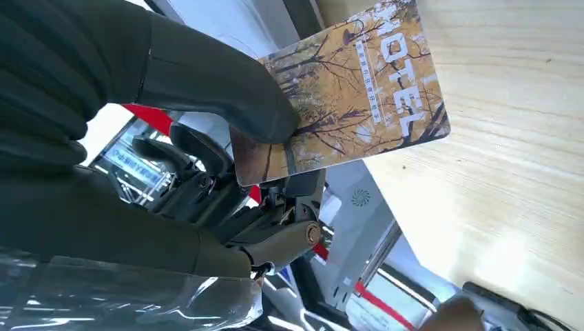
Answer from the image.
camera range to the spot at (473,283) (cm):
36.8
